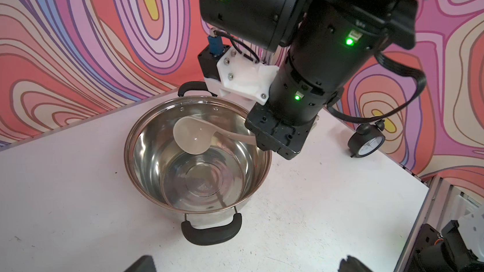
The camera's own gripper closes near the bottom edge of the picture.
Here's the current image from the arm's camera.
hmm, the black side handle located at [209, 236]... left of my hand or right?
Left
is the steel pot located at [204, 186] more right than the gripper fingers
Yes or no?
No
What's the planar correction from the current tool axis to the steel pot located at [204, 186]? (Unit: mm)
Left 100mm and down 162mm
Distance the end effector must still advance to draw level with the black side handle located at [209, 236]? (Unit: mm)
125mm
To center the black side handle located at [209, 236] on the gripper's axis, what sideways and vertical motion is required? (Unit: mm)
Left 52mm and down 117mm
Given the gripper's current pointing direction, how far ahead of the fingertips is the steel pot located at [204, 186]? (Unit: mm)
301mm
